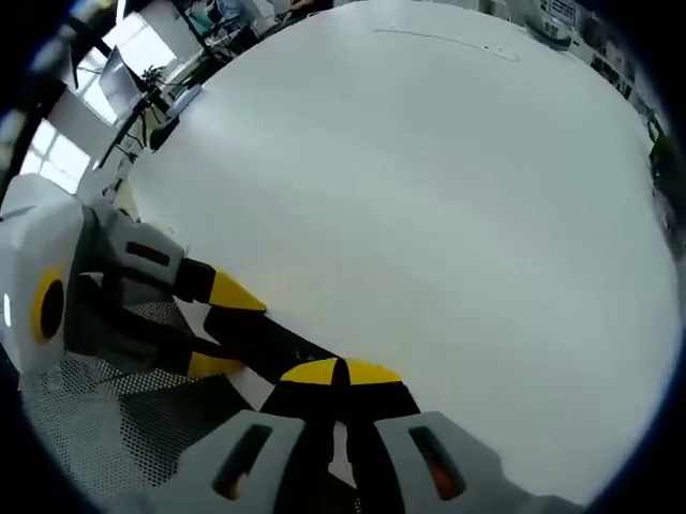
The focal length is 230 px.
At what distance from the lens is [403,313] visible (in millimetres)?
132

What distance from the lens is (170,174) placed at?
0.893 feet

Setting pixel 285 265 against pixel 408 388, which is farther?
pixel 285 265

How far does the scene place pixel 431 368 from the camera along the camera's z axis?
11.7cm

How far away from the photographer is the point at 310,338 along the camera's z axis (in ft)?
0.464

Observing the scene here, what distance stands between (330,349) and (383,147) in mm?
163

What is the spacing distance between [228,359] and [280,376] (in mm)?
41

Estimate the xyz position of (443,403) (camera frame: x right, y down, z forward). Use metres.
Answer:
(0.062, 0.090, 0.107)

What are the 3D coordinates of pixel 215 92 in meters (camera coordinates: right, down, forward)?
(-0.285, -0.373, 0.351)

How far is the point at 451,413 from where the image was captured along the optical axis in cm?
10.3

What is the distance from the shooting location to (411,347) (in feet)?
0.409

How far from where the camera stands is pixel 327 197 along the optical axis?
0.171 m

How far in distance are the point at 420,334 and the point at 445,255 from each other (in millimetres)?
53

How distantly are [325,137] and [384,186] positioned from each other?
0.084 metres

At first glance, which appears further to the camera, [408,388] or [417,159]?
[417,159]

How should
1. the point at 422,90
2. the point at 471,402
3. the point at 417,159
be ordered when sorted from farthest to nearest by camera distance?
the point at 422,90, the point at 417,159, the point at 471,402

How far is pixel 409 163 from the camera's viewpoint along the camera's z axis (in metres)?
0.163

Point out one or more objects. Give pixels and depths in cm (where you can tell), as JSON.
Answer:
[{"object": "remote", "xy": [273, 337], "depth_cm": 13.8}, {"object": "mesh chair", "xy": [106, 428]}]
